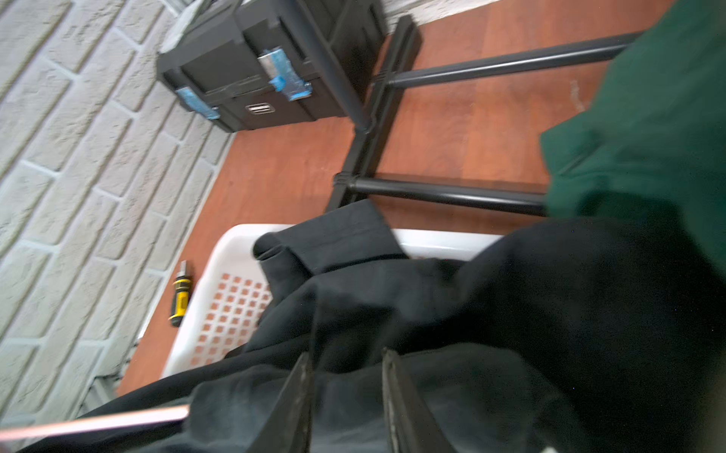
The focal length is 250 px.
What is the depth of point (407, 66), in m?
0.379
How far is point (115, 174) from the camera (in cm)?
50.9
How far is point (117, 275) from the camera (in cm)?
53.0
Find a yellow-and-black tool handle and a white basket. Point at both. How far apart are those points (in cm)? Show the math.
Yellow-and-black tool handle: at (182, 284), depth ≈ 45.9 cm
White basket: at (230, 298), depth ≈ 28.9 cm
Difference in the image plane ≈ 16.8 cm
Depth difference = 45.9 − 28.9 = 17.0 cm
Total distance = √(difference in the image plane² + depth difference²) = √(16.8² + 17.0²) = 23.9 cm
